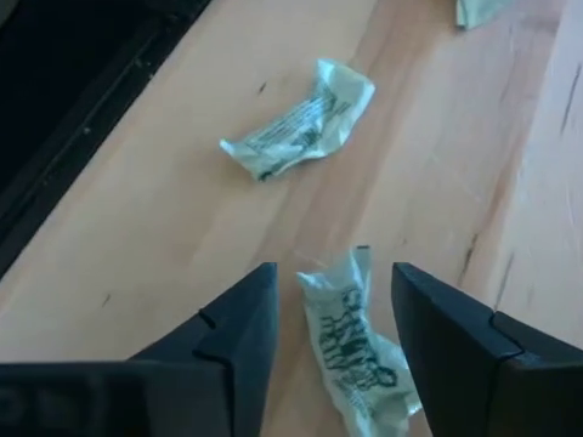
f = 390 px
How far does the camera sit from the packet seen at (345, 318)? It's about 10.7 centimetres away.
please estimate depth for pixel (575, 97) That's 14.5 centimetres.
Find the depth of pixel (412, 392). Maybe 10.4 centimetres.
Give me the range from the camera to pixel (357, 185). Looks like 13.5 centimetres.
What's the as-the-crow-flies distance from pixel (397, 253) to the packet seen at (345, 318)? Just about 3.1 centimetres.
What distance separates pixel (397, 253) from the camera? Pixel (397, 253) sits about 12.5 centimetres away.
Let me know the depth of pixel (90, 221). 13.4 centimetres, roughly.
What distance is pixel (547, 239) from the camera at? Somewhere near 12.4 centimetres.
